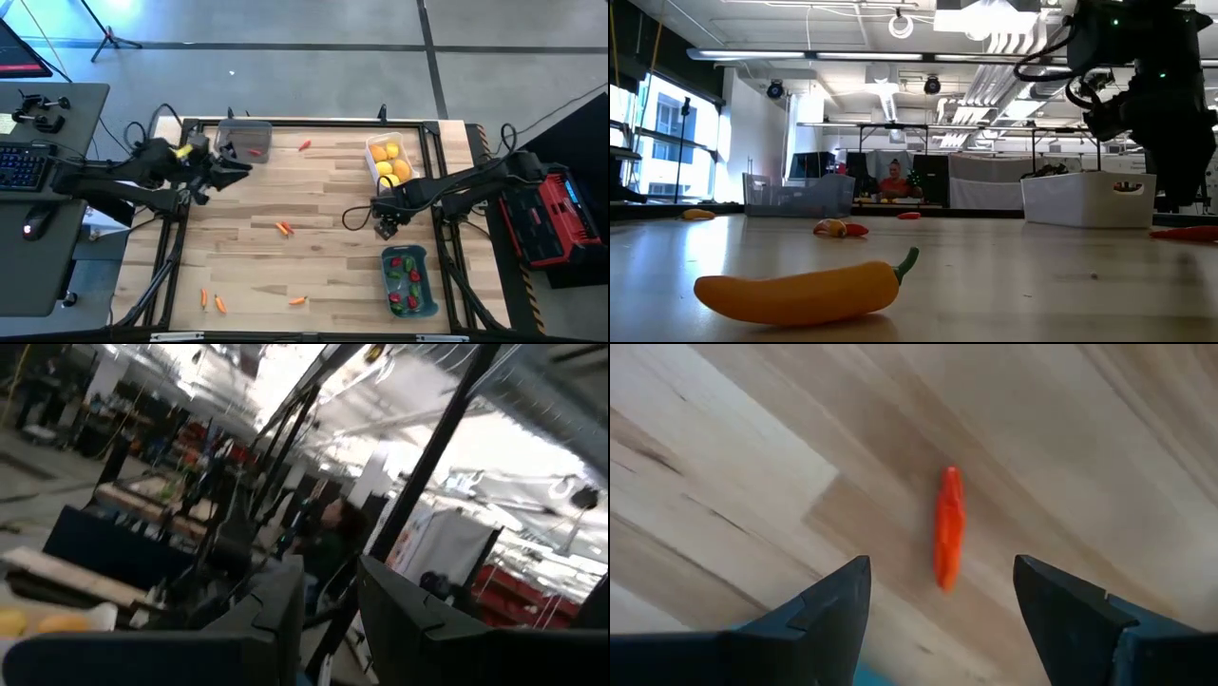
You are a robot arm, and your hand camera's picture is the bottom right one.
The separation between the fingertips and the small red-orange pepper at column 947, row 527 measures 1.2 in.
